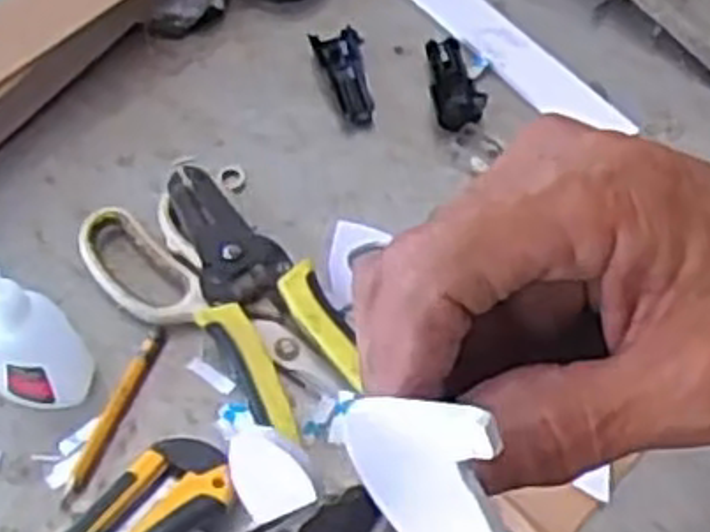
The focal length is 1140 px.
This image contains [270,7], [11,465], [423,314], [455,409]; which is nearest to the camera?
[455,409]

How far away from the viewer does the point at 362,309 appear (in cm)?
25.0

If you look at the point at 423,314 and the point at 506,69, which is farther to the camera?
the point at 506,69

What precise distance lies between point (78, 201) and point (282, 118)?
114 millimetres

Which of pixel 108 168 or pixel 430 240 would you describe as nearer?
pixel 430 240

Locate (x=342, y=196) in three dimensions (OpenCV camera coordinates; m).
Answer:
(-0.006, -0.036, 0.584)

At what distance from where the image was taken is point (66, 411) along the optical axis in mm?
528

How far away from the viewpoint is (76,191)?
0.589m

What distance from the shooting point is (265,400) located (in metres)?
0.521

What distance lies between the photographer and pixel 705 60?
615mm

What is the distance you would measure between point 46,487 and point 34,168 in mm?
176

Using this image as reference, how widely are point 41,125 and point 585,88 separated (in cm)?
29.0

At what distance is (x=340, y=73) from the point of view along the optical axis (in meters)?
0.618

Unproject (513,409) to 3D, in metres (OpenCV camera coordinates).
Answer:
(0.033, 0.029, 0.234)

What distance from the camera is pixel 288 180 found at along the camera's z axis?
1.929 feet

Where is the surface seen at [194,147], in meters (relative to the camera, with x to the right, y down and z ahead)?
(-0.084, -0.062, 0.601)

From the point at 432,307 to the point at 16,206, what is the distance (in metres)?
0.405

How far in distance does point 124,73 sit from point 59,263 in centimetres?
12.2

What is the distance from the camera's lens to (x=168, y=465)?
494 mm

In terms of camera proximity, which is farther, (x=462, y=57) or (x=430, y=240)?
(x=462, y=57)

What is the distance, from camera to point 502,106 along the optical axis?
60.8cm

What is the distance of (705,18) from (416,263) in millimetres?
467

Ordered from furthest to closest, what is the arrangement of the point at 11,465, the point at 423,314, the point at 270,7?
the point at 270,7 → the point at 11,465 → the point at 423,314
